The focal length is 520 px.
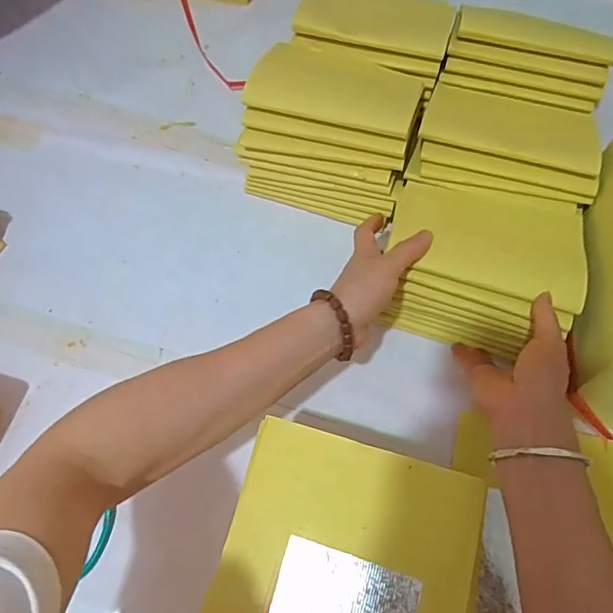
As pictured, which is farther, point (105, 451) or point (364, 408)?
point (364, 408)

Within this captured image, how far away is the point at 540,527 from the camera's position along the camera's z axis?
0.31 metres

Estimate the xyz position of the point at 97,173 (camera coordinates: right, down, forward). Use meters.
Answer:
(-0.243, -0.154, 0.606)

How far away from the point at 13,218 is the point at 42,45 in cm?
28.0

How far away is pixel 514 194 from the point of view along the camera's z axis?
1.624ft

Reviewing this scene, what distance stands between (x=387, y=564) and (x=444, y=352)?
20.9cm

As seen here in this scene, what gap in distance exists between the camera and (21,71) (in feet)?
2.23

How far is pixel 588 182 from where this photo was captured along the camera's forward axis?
0.47 m

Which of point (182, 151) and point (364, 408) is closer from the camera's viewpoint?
point (364, 408)

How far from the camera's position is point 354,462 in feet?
1.20

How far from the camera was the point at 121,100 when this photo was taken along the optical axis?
654 mm

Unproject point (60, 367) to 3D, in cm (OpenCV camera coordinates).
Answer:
(-24.2, 6.0, 51.3)

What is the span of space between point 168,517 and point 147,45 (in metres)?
0.59

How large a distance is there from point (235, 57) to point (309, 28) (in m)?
0.17

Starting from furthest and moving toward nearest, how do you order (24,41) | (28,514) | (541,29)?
(24,41) → (541,29) → (28,514)

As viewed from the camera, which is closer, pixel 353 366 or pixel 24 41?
pixel 353 366

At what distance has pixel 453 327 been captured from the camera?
1.547ft

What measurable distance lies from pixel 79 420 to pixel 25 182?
408 mm

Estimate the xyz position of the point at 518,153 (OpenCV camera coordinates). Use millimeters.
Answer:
(196, -141, 482)

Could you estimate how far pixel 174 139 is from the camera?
62.8cm

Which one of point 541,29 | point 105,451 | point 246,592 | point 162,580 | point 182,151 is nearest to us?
point 105,451

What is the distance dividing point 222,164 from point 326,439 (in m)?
0.37

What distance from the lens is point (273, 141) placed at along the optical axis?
1.703 feet
